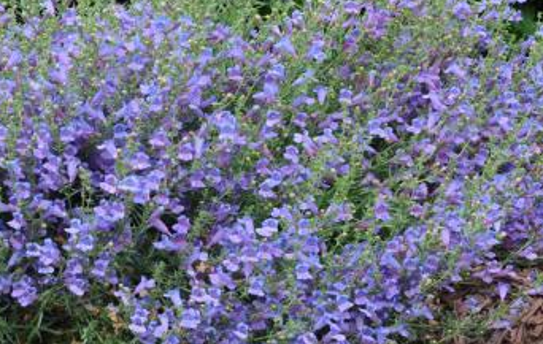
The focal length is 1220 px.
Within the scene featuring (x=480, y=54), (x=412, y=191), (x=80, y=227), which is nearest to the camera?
(x=80, y=227)

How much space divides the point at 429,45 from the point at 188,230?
1023 millimetres

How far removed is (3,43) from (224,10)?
0.70 metres

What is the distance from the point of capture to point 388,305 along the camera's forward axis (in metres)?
2.90

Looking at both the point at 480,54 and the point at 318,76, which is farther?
the point at 480,54

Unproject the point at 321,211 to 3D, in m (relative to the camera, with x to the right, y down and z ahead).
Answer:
(0.12, 0.10, 3.05)

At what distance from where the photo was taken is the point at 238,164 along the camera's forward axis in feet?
9.64

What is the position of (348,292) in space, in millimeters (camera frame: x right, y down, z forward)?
(176, 278, 2860)

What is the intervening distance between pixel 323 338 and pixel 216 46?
34.2 inches

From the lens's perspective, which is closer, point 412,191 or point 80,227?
point 80,227

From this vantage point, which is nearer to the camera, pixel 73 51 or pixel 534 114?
pixel 73 51

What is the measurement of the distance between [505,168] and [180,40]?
119 cm

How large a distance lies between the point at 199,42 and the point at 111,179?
425mm

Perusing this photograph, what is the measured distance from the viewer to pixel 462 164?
3339 millimetres

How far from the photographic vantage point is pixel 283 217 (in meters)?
2.74

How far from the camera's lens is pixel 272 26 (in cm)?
326

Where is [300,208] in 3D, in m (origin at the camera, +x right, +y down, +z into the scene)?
(0.07, 0.08, 2.82)

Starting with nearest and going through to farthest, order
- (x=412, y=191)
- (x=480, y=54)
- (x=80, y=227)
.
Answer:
1. (x=80, y=227)
2. (x=412, y=191)
3. (x=480, y=54)

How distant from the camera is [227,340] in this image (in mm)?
2714

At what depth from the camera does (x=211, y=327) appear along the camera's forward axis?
2708 mm

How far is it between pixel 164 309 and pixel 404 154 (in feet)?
2.64

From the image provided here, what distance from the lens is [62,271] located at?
8.86 ft

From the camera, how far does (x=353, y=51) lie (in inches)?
133
